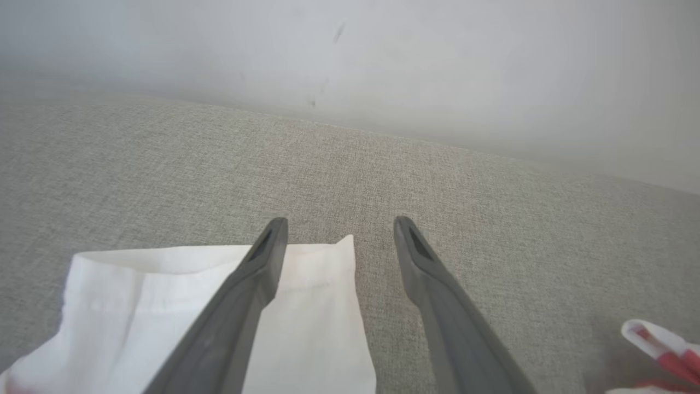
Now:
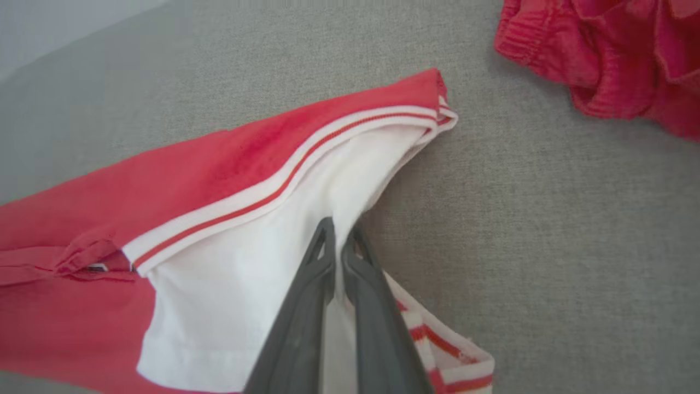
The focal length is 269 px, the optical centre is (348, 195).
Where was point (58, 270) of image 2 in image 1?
out of view
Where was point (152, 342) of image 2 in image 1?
out of view
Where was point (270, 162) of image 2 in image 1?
out of view
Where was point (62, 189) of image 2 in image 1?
out of view
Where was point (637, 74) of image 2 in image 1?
out of view
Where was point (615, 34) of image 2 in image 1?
out of view
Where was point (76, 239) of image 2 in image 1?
out of view
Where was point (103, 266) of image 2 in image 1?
out of view
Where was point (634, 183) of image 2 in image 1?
out of view
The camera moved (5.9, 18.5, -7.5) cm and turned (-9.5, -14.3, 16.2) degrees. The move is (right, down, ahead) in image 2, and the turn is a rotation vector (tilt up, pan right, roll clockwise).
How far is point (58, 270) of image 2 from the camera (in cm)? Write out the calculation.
Same point in image 1: out of view, so can't triangulate
Estimated depth ≈ 16.6 cm
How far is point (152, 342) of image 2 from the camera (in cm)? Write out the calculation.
Same point in image 1: out of view, so can't triangulate
Estimated depth ≈ 13.8 cm
